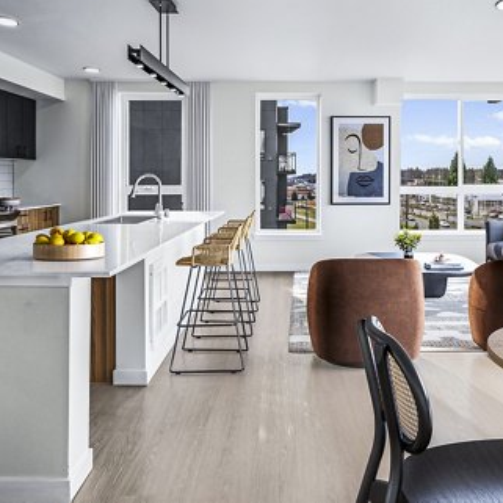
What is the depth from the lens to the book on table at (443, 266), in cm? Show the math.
Edges: (423, 266), (463, 267)
Actual span across the view ≈ 38.2 cm
Span in the image = √((463 − 423)² + (267 − 266)²) = 40 px
Focal length ≈ 570 px
Distance = focal length × actual span / span in the image = 570 × 38.2 / 40 = 544.4 cm
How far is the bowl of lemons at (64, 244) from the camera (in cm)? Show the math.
Edges: (33, 244), (104, 244)
Actual span across the view ≈ 31.3 cm
Span in the image = 104 − 33 = 71 px
Distance = focal length × actual span / span in the image = 570 × 31.3 / 71 = 251.3 cm
